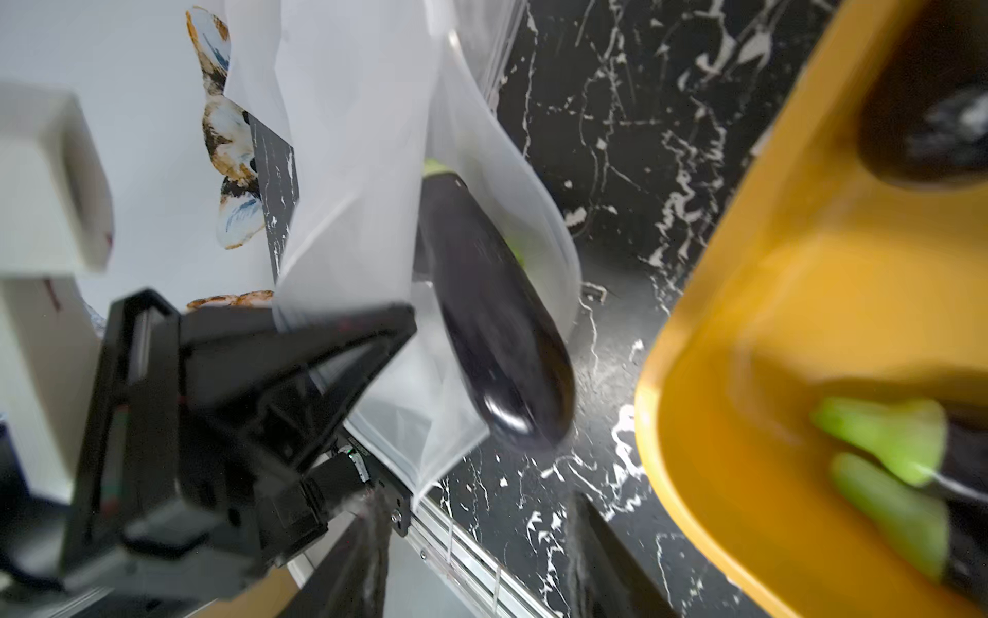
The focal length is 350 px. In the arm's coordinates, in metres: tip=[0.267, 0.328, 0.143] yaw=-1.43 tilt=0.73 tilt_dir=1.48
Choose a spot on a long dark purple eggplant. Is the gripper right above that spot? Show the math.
Long dark purple eggplant: pixel (509, 348)
Spot straight below the gripper: (638, 356)
Gap right in the image ≈ -0.008 m
Gap up in the image ≈ 0.035 m
Image right, in the arm's axes = (cos(yaw), sin(yaw)) = (cos(-1.43), sin(-1.43)) = (0.140, -0.990)
Image up, in the arm's axes = (-sin(yaw), cos(yaw)) = (0.990, 0.140)
Move = gap right × image right + gap up × image up = -0.008 × (0.140, -0.990) + 0.035 × (0.990, 0.140) = (0.034, 0.013) m
New position = tip + move = (0.267, 0.328) + (0.034, 0.013) = (0.301, 0.341) m
Distance to move = √(0.034² + 0.013²) = 0.036 m
Lined up (within 0.02 m)? 0.036 ≥ 0.02, so no
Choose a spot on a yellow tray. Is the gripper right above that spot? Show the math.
Yellow tray: pixel (835, 297)
Spot straight below the gripper: (638, 356)
Gap right in the image ≈ 0.066 m
Gap up in the image ≈ 0.044 m
Image right, in the arm's axes = (cos(yaw), sin(yaw)) = (cos(-1.43), sin(-1.43)) = (0.140, -0.990)
Image up, in the arm's axes = (-sin(yaw), cos(yaw)) = (0.990, 0.140)
Move = gap right × image right + gap up × image up = 0.066 × (0.140, -0.990) + 0.044 × (0.990, 0.140) = (0.053, -0.059) m
New position = tip + move = (0.267, 0.328) + (0.053, -0.059) = (0.320, 0.269) m
Distance to move = √(0.053² + (-0.059)²) = 0.079 m
Lined up (within 0.02 m)? 0.079 ≥ 0.02, so no
